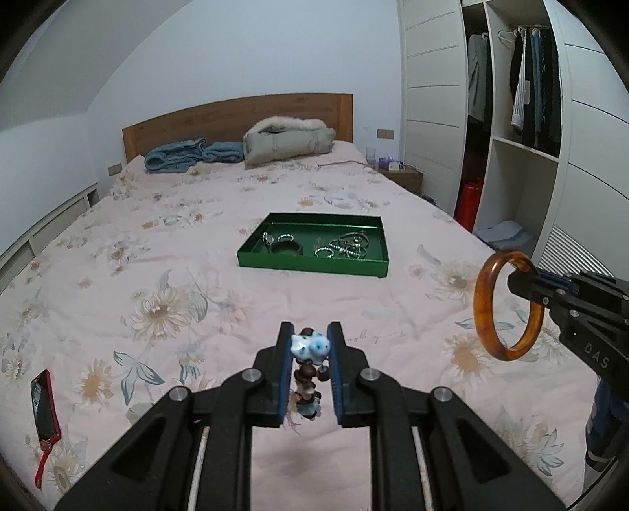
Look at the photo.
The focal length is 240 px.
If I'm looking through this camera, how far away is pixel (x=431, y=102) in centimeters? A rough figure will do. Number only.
130
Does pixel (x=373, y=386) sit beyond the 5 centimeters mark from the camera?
Yes
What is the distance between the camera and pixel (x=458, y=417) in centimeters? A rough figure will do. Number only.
5
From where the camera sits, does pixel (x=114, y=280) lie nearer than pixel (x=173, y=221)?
Yes
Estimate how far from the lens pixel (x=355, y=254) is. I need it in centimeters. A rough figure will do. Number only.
50
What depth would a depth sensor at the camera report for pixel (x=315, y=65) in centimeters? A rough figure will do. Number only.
137
